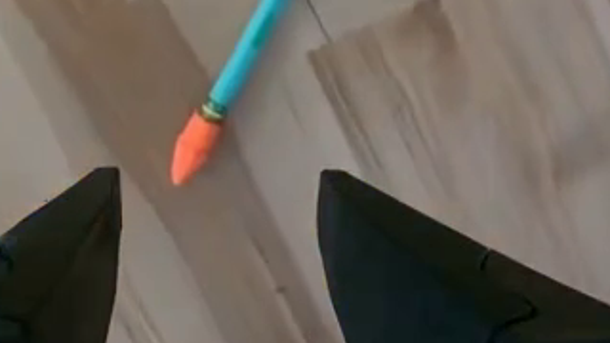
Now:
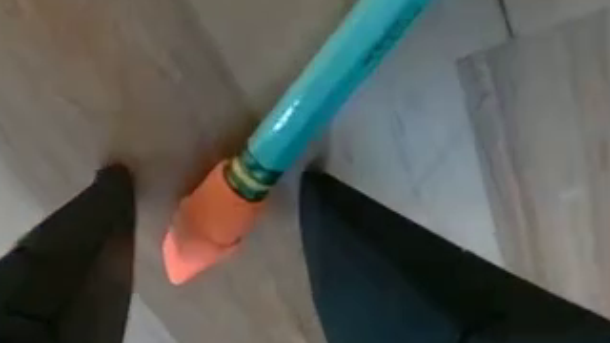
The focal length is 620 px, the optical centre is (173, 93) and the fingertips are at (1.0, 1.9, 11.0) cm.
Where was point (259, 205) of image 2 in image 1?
[217, 128]
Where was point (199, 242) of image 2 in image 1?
[191, 155]
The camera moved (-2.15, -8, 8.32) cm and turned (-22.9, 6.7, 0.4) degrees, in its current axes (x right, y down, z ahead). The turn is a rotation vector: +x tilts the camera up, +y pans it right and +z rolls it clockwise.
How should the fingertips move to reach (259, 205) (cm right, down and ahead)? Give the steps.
Same point in image 1: (217, 128)
Lens distortion: small
Without the rotation = (217, 128) rotated by (22.9, -6.7, -0.4) degrees = (143, -129)
Parallax in y = -129 − 205 = -334 px
Pixels from centre = -129 − 93 = -222 px
Depth = (focal length × move down − pixels from centre × move ahead) / parallax = (620 × (-8) − (-222) × 8.32) / (-334) = (-4960 − (-1847.04)) / (-334) = -3112.96 / (-334) = 9.3 cm
Right of the camera = (x − centre x) × depth / focal length = (259 − 173) × 9.3 / 620 = 1.3 cm
Down from the camera = (y − centre y) × depth / focal length = (205 − 93) × 9.3 / 620 = 1.7 cm
From the fingertips = (right, down, depth) − fingertips = (1.3, 1.7, 9.3) − (1.0, 1.9, 11.0) = (0.3, -0.2, -1.7) cm
Between the fingers? yes
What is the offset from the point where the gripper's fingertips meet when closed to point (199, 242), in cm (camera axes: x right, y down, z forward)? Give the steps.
Same point in image 1: (191, 155)
Lens distortion: small
Without the rotation = (191, 155) rotated by (22.9, -6.7, -0.4) degrees = (116, -99)
Parallax in y = -99 − 242 = -341 px
Pixels from centre = -99 − 93 = -192 px
Depth = (focal length × move down − pixels from centre × move ahead) / parallax = (620 × (-8) − (-192) × 8.32) / (-341) = (-4960 − (-1597.44)) / (-341) = -3362.56 / (-341) = 9.9 cm
Right of the camera = (x − centre x) × depth / focal length = (199 − 173) × 9.9 / 620 = 0.4 cm
Down from the camera = (y − centre y) × depth / focal length = (242 − 93) × 9.9 / 620 = 2.4 cm
From the fingertips = (right, down, depth) − fingertips = (0.4, 2.4, 9.9) − (1.0, 1.9, 11.0) = (-0.6, 0.5, -1.1) cm
Between the fingers? yes
